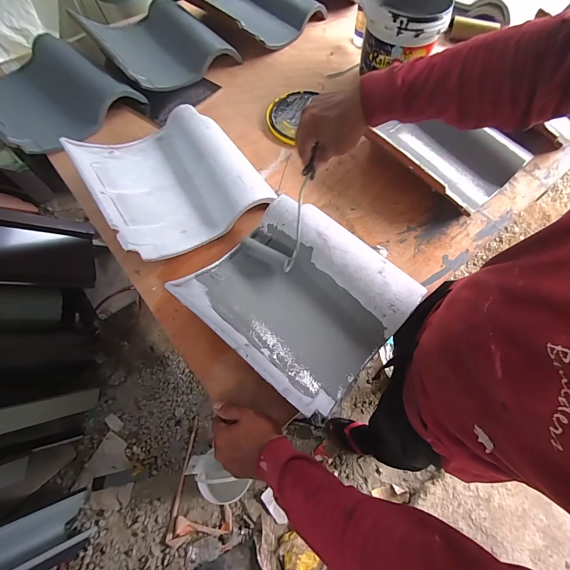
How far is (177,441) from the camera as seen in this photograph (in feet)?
3.876

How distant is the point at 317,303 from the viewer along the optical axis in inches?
21.39

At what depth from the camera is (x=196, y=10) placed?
2.938ft

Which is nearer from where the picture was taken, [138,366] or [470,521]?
[470,521]

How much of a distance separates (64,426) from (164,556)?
0.585m

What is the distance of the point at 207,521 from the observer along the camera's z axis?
105.8 centimetres

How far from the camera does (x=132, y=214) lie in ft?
1.944

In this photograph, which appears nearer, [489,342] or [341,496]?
[489,342]

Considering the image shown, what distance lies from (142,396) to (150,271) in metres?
0.887

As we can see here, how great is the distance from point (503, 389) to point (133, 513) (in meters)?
1.317

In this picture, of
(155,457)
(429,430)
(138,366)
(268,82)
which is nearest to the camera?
(429,430)

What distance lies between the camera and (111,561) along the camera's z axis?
1033 mm

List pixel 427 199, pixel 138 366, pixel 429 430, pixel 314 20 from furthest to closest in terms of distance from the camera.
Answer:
pixel 138 366
pixel 314 20
pixel 427 199
pixel 429 430

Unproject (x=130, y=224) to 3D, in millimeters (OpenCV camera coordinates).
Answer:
(-280, -112, 576)

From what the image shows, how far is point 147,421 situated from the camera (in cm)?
122.0

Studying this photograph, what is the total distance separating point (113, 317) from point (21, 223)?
49.7 centimetres

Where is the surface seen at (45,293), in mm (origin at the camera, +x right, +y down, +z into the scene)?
(-965, 34, 1300)

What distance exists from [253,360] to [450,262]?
1.423 ft

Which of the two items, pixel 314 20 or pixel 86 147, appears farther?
pixel 314 20

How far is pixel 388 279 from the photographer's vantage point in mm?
500

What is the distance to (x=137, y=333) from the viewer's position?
4.563 feet

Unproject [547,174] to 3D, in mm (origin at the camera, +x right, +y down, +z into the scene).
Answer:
(637, -268, 673)

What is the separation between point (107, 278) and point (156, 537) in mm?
1067
